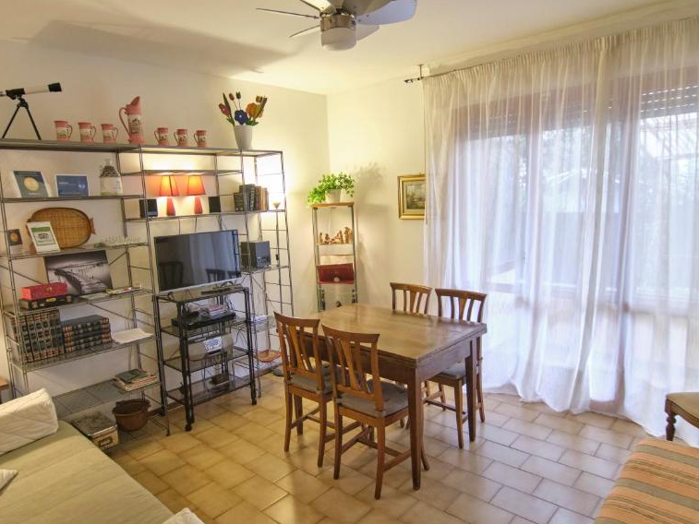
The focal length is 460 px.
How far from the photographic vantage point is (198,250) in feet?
11.8

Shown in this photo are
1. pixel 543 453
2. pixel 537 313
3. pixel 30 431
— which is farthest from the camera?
pixel 537 313

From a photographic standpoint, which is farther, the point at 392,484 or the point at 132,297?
the point at 132,297

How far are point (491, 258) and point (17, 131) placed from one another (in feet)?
11.5

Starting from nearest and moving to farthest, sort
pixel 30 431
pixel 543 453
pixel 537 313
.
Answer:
1. pixel 30 431
2. pixel 543 453
3. pixel 537 313

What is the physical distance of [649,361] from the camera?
309 cm

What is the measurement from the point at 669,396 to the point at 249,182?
3557 millimetres

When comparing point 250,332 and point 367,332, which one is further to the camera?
point 250,332

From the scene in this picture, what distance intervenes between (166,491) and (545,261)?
2956mm

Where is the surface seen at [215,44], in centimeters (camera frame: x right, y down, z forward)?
(-94, -152, 314)

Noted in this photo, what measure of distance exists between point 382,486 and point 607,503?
1.22 meters

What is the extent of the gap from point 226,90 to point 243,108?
220 millimetres

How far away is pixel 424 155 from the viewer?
4.11 meters

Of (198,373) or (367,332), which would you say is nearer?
(367,332)

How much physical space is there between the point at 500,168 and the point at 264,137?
2.19 m

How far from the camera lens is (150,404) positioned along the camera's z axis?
3643 millimetres

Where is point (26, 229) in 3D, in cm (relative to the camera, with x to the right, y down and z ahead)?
(-213, -22, 299)

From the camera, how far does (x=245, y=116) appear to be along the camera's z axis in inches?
150

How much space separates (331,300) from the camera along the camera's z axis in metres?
4.89

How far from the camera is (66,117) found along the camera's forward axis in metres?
3.13

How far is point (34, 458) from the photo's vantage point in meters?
2.30

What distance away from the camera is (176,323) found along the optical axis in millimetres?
3483

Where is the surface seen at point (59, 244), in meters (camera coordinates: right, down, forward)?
(-1.99, -0.13, 3.12)
